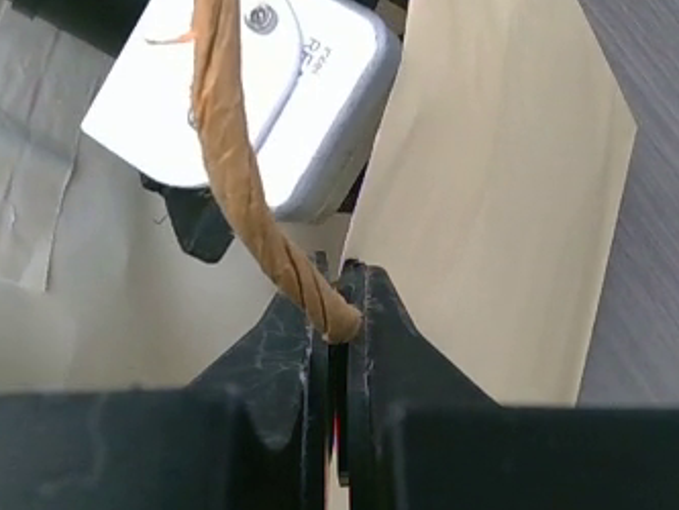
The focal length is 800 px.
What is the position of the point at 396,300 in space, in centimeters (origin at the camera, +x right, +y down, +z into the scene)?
(0.9, 0.7, 12.4)

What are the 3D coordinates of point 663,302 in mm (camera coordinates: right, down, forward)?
(173, 25, 423)

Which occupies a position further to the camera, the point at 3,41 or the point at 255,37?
the point at 3,41

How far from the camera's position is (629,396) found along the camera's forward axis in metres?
0.411

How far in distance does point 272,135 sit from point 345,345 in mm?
45

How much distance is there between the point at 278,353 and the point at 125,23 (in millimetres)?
134

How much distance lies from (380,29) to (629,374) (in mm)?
329

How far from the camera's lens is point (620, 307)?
42.6cm

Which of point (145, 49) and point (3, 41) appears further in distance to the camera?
point (3, 41)

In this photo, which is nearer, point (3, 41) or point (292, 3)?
point (292, 3)

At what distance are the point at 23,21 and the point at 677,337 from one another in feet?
1.128

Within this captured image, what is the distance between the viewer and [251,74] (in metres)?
0.137

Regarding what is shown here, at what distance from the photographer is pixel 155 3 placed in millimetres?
144

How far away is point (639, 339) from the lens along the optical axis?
1.377 feet

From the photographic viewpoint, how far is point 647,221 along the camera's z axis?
43.9 cm

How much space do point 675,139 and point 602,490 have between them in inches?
18.20

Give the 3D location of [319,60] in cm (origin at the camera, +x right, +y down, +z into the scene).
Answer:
(-0.4, -3.4, 13.6)

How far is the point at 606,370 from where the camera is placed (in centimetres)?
41.7

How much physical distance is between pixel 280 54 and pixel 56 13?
9.8 cm

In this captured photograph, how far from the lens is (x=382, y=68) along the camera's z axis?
0.140 metres

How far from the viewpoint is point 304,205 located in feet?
0.468
